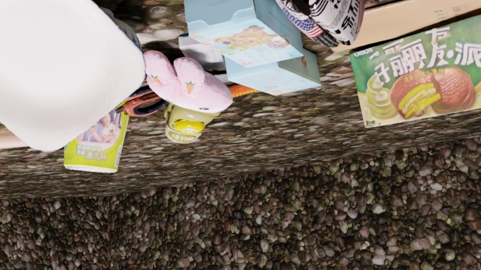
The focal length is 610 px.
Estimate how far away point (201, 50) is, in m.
0.786
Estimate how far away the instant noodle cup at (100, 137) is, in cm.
92.5
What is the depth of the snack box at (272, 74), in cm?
84.7
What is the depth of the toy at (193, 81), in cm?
80.8
